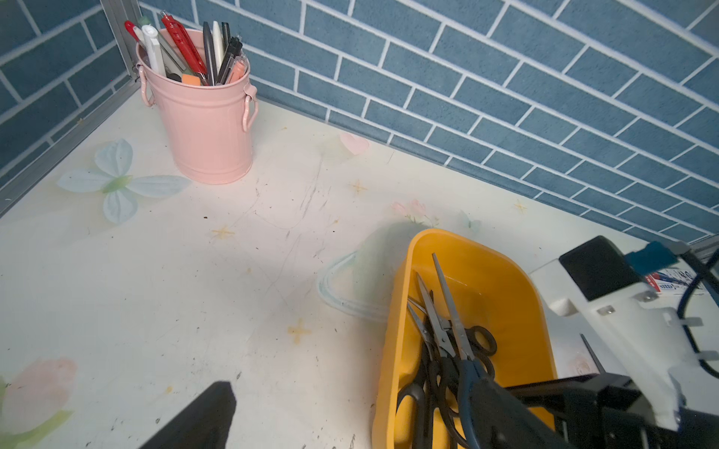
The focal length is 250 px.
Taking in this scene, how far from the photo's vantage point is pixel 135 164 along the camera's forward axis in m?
0.301

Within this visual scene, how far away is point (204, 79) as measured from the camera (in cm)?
27.5

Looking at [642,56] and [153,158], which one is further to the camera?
[642,56]

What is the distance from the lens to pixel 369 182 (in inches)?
15.61

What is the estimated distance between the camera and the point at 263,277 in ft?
0.900

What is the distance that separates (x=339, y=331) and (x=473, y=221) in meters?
0.294

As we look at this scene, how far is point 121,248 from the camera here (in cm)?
25.0

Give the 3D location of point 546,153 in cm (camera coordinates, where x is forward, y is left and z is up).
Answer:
(46.4, -36.0, 14.6)

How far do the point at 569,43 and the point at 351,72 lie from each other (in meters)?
0.302

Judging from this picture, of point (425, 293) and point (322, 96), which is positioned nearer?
point (425, 293)

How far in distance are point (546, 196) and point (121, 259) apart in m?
0.711

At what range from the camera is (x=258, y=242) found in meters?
0.293

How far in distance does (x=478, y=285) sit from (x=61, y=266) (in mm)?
445

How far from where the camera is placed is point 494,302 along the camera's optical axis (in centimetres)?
32.4

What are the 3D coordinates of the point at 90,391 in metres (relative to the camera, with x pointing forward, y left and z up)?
(0.193, 0.202, -0.111)

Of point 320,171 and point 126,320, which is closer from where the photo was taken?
point 126,320

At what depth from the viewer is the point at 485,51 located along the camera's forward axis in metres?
0.361
